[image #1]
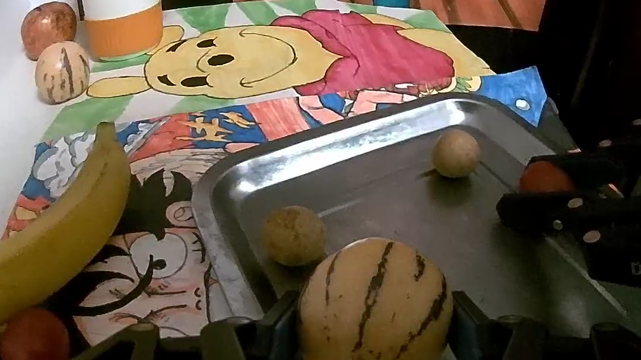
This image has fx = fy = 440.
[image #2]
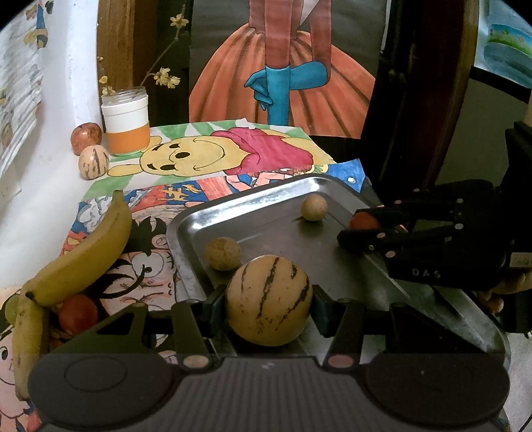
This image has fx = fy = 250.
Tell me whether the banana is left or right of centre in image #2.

Left.

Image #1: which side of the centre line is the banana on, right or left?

Left.

